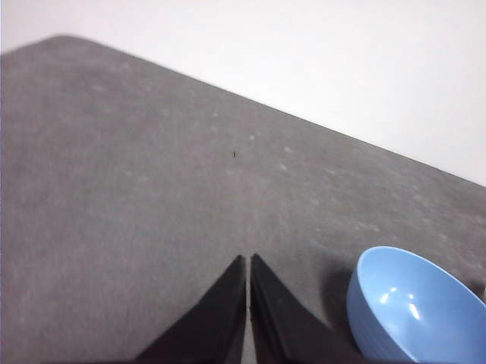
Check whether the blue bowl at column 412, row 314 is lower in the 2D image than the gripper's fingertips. yes
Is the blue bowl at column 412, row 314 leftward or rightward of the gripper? right
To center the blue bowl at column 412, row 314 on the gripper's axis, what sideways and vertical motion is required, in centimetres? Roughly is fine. right 15, down 15
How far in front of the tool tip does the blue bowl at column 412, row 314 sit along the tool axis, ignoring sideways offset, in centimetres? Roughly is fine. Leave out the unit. 15
